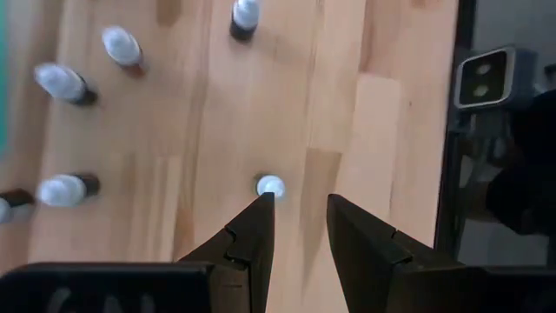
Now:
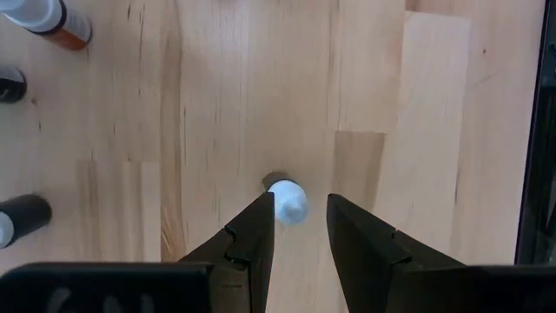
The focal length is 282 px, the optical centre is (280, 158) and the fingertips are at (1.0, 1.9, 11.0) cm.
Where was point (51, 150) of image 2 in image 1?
[107, 143]
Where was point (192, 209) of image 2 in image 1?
[201, 194]
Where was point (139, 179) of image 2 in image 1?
[166, 169]
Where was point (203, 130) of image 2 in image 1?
[216, 138]
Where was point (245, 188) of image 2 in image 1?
[241, 181]
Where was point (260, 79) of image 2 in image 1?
[258, 107]
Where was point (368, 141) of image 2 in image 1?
[330, 156]
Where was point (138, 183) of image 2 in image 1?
[165, 172]
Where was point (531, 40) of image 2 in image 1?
[441, 100]
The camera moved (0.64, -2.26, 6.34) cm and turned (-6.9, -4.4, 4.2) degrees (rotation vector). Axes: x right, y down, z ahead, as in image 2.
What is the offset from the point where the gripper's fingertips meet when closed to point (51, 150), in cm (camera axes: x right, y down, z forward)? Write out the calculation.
In image 1: (107, 143)
Lens distortion: small
Corrected for the turn = (107, 143) rotated by (6.9, 4.4, -4.2) degrees = (132, 122)
Shift in x = 132 - 51 = 81 px
Pixels from centre = 132 - 280 = -148 px
Depth = (focal length * move right - pixels from centre * move ahead) / shift = (282 * 0.64 - (-148) * 6.34) / 81 = (180.48 - (-938.32)) / 81 = 1118.8 / 81 = 13.8 cm
Right of the camera = (x - centre x) * depth / focal length = (51 - 280) * 13.8 / 282 = -11.2 cm
Down from the camera = (y - centre y) * depth / focal length = (150 - 158) * 13.8 / 282 = -0.4 cm
From the fingertips = (right, down, depth) - fingertips = (-11.2, -0.4, 13.8) - (1.0, 1.9, 11.0) = (-12.2, -2.3, 2.8) cm
Between the fingers? no
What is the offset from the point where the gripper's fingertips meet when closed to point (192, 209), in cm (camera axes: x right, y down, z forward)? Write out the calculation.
In image 1: (201, 194)
Lens distortion: small
Corrected for the turn = (201, 194) rotated by (6.9, 4.4, -4.2) degrees = (226, 164)
Shift in y = 164 - 209 = -45 px
Pixels from centre = 164 - 158 = 6 px
Depth = (focal length * move down - pixels from centre * move ahead) / shift = (282 * (-2.26) - 6 * 6.34) / (-45) = (-637.32 - 38.04) / (-45) = -675.36 / (-45) = 15.0 cm
Right of the camera = (x - centre x) * depth / focal length = (192 - 280) * 15.0 / 282 = -4.7 cm
Down from the camera = (y - centre y) * depth / focal length = (209 - 158) * 15.0 / 282 = 2.7 cm
From the fingertips = (right, down, depth) - fingertips = (-4.7, 2.7, 15.0) - (1.0, 1.9, 11.0) = (-5.7, 0.8, 4.0) cm
Between the fingers? no
